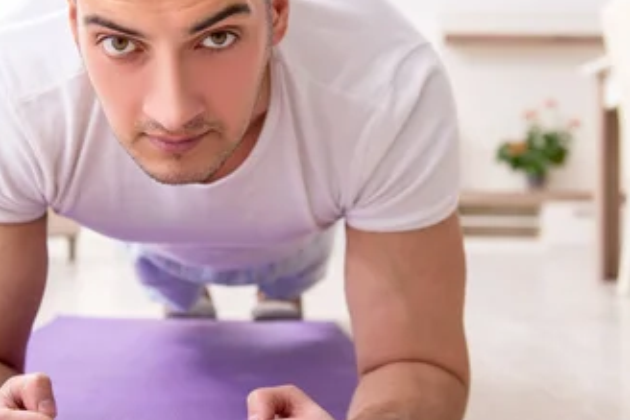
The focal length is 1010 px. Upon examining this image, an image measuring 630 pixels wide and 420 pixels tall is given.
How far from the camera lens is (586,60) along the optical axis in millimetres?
7200

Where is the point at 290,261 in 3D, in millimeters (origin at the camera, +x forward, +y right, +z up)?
(2058, -49, -105)

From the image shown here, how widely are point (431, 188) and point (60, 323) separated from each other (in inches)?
55.5

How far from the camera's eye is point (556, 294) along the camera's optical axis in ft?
11.8

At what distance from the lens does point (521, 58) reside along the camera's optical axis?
7189 millimetres

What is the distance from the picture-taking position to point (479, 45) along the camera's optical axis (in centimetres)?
713

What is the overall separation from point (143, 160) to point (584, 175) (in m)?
6.55

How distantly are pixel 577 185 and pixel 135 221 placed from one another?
20.5 feet

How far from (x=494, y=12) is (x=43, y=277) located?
248 inches

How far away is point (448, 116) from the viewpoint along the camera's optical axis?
4.00 ft

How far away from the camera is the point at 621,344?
236cm

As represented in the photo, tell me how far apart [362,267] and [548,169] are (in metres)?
6.15

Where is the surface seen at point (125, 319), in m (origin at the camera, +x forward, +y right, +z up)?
(2.43, -0.46, -0.27)

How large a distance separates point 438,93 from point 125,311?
183 centimetres

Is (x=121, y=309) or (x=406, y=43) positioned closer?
(x=406, y=43)

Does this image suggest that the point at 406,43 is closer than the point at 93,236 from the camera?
Yes

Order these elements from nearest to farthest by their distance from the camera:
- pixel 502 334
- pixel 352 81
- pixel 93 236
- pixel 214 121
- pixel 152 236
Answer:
pixel 214 121 < pixel 352 81 < pixel 152 236 < pixel 502 334 < pixel 93 236

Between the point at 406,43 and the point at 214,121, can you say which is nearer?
the point at 214,121

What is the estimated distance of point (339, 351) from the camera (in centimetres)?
198

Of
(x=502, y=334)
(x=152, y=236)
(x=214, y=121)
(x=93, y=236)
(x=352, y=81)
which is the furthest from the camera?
(x=93, y=236)

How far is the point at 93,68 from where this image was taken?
972 millimetres

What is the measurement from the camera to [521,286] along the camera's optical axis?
3898 millimetres

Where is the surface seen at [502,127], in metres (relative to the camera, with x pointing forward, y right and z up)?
(7.18, 1.29, 0.58)
